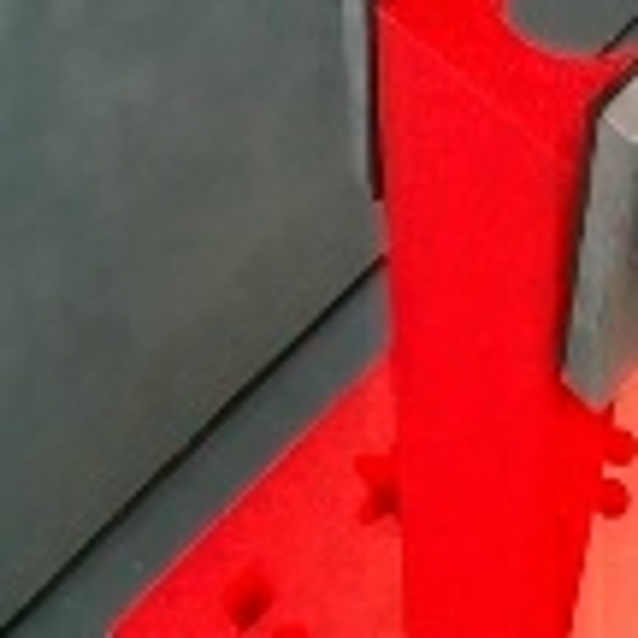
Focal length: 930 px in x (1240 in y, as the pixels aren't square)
Can you tell me which is farther away, point x=144, y=50 or the tall red pole at x=481, y=375?
(1) the tall red pole at x=481, y=375
(2) point x=144, y=50
(2)

Which one is more in the foreground, point x=304, y=593 or point x=144, y=428?
(1) point x=304, y=593
(2) point x=144, y=428
(1)

Could you estimate how far point x=268, y=174 is from the camera?
(1) 40.6 inches
(2) 12.8 inches
(3) 18.8 inches
(4) 27.6 inches
(3)

How far away does point x=44, y=457 sit from the point where this was shot?
(1) 7.6 inches
(2) 16.8 inches
(2)

